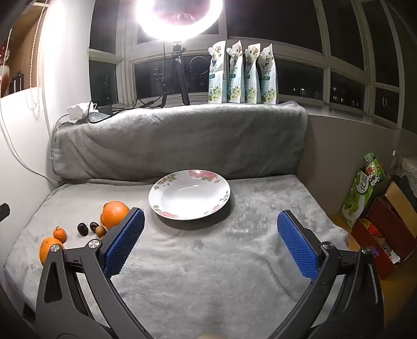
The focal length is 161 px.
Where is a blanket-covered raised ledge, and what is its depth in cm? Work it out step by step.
Position in the image: (180, 141)
Edge pixels: (178, 106), (181, 170)
Span in the image = √((181 - 178)² + (170 - 106)²) = 64 px
Real span ≈ 16.0 cm
Depth = focal length × real span / span in the image = 161 × 16.0 / 64 = 40.2 cm
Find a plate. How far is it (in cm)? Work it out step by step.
Position in the image: (189, 194)
Edge pixels: (148, 200), (230, 188)
Span in the image = √((230 - 148)² + (200 - 188)²) = 83 px
Real span ≈ 17.8 cm
Depth = focal length × real span / span in the image = 161 × 17.8 / 83 = 34.5 cm
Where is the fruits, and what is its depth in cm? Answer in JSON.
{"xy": [114, 213], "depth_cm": 24.6}
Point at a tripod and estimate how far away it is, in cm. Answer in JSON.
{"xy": [182, 81], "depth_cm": 41.1}
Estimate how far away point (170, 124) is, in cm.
35.8
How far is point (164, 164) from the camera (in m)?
0.399
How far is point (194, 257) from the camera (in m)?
0.226
